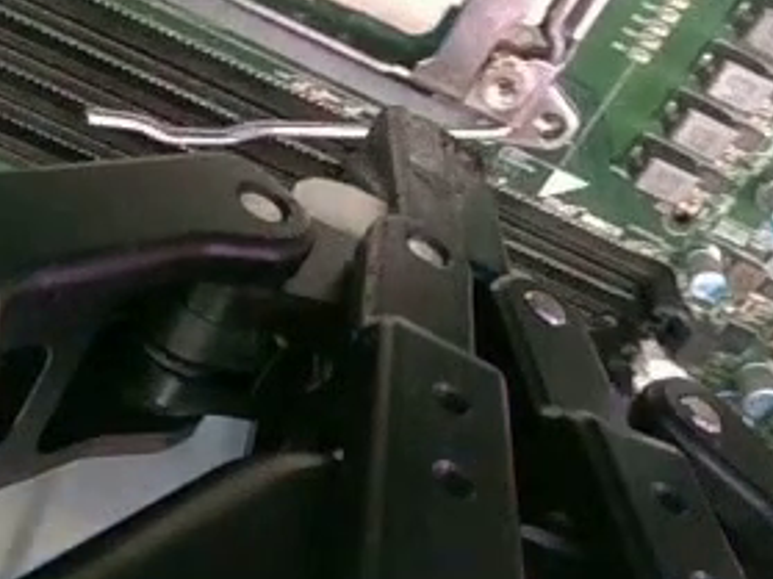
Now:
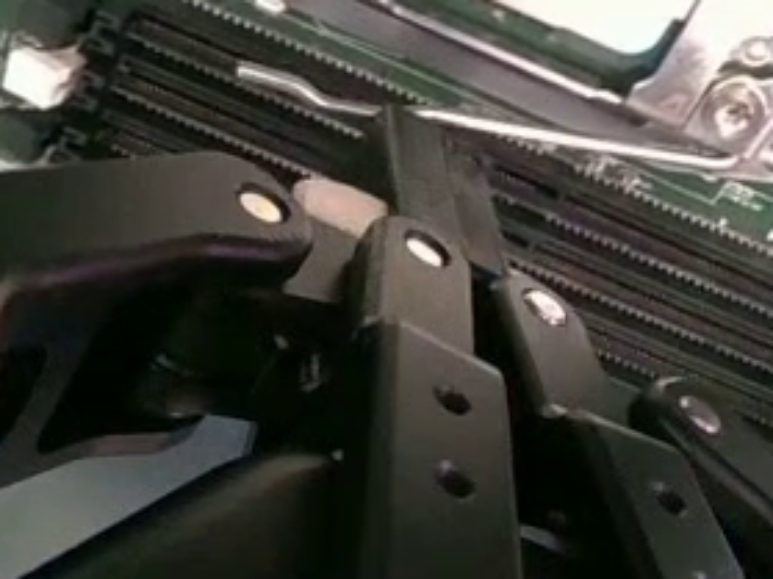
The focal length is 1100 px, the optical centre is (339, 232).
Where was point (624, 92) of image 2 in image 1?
[412, 67]
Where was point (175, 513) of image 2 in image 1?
on the gripper
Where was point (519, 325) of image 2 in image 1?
on the gripper
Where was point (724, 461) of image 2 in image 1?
on the gripper
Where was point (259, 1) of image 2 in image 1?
out of view
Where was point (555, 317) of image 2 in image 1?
on the gripper
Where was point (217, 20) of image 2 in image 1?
out of view
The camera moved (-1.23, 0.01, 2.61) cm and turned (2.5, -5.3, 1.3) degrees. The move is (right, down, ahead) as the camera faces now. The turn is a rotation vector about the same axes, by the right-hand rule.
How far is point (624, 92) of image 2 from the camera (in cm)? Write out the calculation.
Match in image 1: (412, 67)
Lens distortion: small
Without the rotation = (412, 67) rotated by (-2.5, 5.3, -1.3) degrees = (511, 112)
Shift in x = 511 - 624 = -113 px
Pixels from centre = 511 - 339 = 172 px
Depth = (focal length * move right - pixels from centre * move ahead) / shift = (1100 * (-1.23) - 172 * 2.61) / (-113) = (-1353 - 448.92) / (-113) = -1801.92 / (-113) = 15.9 cm
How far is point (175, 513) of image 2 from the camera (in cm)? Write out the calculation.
Match in image 1: it moves with the camera, so can't triangulate
Depth ≈ 7.8 cm
